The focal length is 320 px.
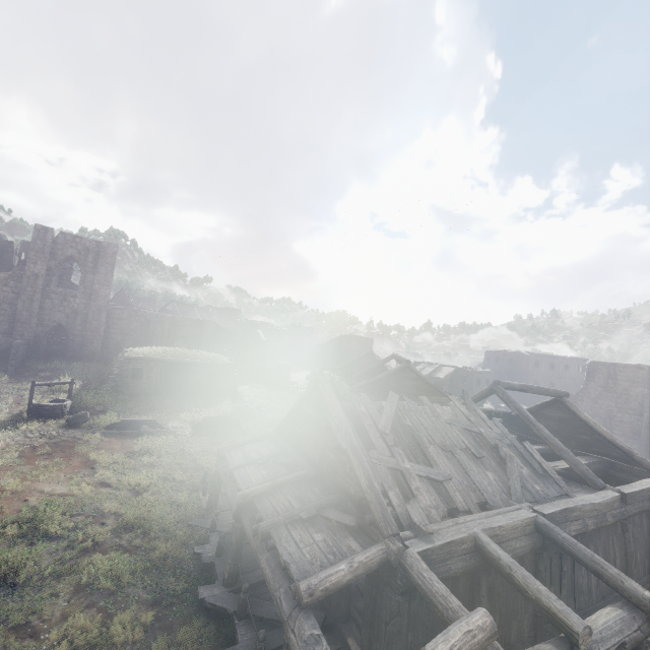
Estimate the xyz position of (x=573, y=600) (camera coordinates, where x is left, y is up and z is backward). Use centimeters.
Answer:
(-719, -799, -941)

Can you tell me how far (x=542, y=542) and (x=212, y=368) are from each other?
955 inches

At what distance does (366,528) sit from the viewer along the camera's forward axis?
26.2ft

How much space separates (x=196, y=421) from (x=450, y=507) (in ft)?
57.6

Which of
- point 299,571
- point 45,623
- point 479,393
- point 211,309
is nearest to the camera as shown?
point 299,571

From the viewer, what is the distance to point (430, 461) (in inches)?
392

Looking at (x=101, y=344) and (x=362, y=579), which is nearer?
(x=362, y=579)

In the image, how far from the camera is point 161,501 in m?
14.1

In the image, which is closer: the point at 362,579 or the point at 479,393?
the point at 362,579

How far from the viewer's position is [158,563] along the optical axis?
34.5 ft

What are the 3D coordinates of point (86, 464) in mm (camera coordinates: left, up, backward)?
(11416, -6694, -15578)

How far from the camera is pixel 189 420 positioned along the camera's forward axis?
21.9m

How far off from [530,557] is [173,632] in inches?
379

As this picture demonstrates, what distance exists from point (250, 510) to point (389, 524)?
4.45m

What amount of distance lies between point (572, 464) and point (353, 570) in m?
10.2

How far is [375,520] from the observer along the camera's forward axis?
7.82 m

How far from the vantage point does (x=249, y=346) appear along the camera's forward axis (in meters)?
37.8

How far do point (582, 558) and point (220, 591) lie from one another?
31.5 ft

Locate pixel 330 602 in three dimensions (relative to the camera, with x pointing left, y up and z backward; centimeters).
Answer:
(-15, -765, -895)

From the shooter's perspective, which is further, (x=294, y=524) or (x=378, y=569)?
(x=294, y=524)

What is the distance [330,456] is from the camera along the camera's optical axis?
10.2 metres

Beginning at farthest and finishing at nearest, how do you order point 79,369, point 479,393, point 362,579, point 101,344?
1. point 101,344
2. point 79,369
3. point 479,393
4. point 362,579

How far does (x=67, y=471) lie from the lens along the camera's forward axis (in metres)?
14.7
